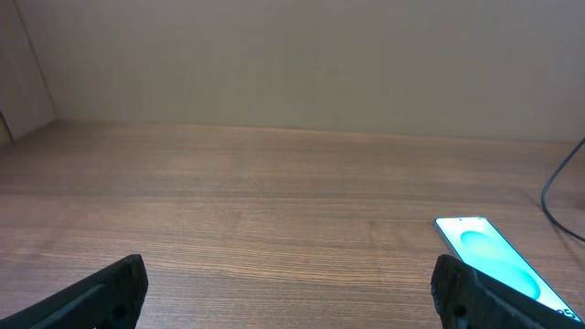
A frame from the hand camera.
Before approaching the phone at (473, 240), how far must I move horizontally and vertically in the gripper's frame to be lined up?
right 211 mm, then down 158 mm
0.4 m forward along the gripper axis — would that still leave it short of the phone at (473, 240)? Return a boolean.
false
